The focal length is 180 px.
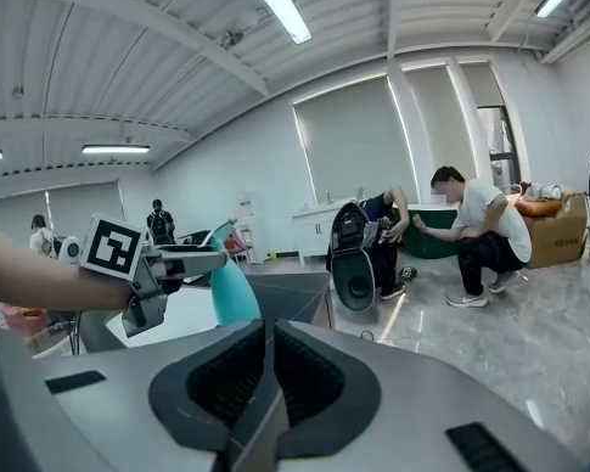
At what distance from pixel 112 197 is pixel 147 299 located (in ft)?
16.657

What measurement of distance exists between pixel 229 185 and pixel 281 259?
176.5 centimetres

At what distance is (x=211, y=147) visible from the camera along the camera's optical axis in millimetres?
3283

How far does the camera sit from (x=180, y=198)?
3.860 m

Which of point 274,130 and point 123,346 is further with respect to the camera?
point 274,130

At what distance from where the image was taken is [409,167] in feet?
8.197

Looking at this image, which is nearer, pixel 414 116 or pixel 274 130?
pixel 414 116

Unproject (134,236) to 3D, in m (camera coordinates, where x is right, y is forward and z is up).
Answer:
(-0.185, 0.165, -0.002)

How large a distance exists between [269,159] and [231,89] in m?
1.339

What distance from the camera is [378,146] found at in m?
2.546

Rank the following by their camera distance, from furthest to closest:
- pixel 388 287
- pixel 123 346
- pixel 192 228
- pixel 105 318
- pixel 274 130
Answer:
pixel 192 228 → pixel 274 130 → pixel 388 287 → pixel 105 318 → pixel 123 346

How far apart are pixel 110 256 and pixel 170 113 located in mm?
3541

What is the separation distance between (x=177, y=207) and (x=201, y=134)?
6.361 ft

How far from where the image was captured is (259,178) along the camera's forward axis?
10.353ft

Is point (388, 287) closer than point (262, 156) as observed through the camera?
Yes

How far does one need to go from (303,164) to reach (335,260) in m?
2.003

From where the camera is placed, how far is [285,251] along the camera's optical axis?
3357mm

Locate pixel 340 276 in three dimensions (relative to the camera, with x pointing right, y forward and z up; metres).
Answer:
(0.358, 1.442, -0.321)

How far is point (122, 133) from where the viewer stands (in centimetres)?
190.1

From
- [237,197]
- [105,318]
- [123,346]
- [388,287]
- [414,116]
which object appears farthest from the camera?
[237,197]

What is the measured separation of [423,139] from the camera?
2.250 meters

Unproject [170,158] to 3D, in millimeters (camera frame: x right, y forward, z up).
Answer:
(-2927, 3570, 1866)

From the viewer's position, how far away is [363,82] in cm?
232.0
